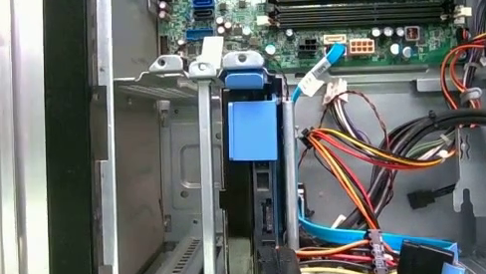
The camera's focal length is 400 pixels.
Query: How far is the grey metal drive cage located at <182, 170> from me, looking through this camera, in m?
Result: about 0.331 m
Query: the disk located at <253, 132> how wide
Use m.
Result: about 0.021 m
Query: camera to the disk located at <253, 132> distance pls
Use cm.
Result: about 17.4 cm
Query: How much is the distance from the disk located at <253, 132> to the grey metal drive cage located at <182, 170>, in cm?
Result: about 17.2 cm
